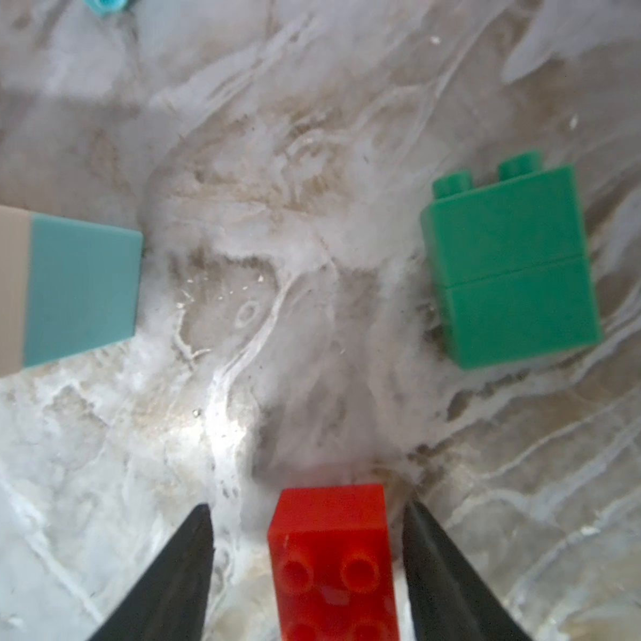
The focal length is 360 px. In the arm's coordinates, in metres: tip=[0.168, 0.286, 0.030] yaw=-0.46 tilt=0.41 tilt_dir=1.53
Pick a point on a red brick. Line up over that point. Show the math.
Red brick: pixel (329, 554)
Going straight down, the gripper lands at: (312, 523)
Offset right in the picture ~ 0.004 m
Offset up in the picture ~ -0.007 m
Picture right, in the arm's axes = (cos(yaw), sin(yaw)) = (cos(-0.46), sin(-0.46)) = (0.896, -0.444)
Picture up, in the arm's axes = (-sin(yaw), cos(yaw)) = (0.444, 0.896)
Move = offset right * picture right + offset up * picture up = 0.004 * (0.896, -0.444) + (-0.007) * (0.444, 0.896) = (0.000, -0.008) m
New position = tip + move = (0.168, 0.286) + (0.000, -0.008) = (0.168, 0.278) m
Length of the move = sqrt(0.000**2 + (-0.008)**2) = 0.008 m
Lined up already (within 0.02 m)? 0.008 < 0.02, so yes
